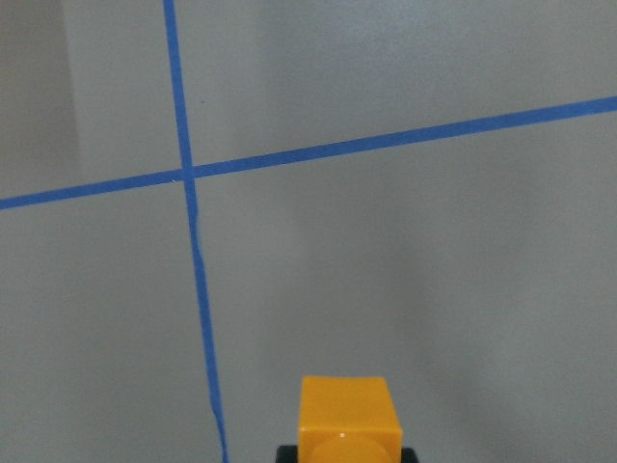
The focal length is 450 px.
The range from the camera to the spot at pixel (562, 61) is 31.5 cm.
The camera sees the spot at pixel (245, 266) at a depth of 36.5 cm.
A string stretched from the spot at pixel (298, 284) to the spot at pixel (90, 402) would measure 22.0 cm.
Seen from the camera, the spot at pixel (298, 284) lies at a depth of 35.6 cm.
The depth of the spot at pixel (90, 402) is 39.6 cm.
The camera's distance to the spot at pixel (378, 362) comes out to 34.4 cm.
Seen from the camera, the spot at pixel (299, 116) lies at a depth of 35.4 cm.
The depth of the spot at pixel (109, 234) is 39.0 cm.
